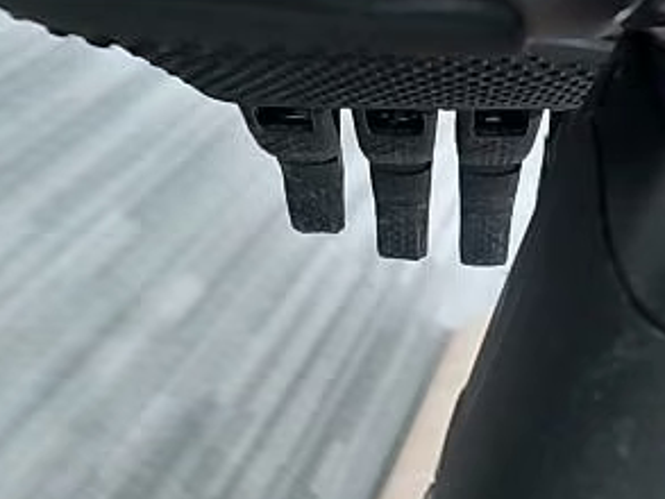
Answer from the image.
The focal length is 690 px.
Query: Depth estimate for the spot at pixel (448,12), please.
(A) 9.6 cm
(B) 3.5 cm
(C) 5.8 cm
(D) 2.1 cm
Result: (C)
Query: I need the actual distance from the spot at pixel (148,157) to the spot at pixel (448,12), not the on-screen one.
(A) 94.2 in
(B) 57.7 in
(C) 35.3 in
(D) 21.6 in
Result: (C)
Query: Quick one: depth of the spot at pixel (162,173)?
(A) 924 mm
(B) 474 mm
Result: (A)
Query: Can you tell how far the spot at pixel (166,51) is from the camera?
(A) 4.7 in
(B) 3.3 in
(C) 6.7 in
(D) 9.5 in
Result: (B)
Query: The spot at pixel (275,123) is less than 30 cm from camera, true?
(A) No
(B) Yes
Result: (B)
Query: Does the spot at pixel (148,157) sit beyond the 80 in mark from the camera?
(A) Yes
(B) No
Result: (B)
